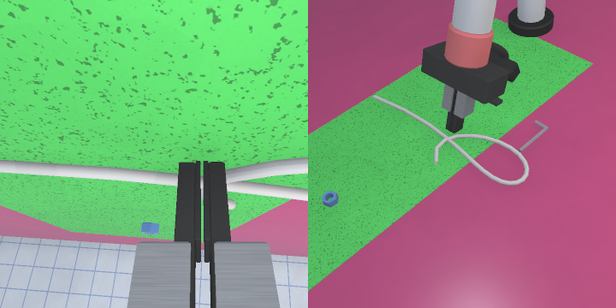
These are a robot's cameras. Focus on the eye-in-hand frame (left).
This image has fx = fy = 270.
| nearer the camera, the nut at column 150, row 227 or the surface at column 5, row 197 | surface at column 5, row 197 |
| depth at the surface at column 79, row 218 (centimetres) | 32.3 |
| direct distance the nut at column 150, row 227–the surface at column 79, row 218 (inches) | 3.3 |
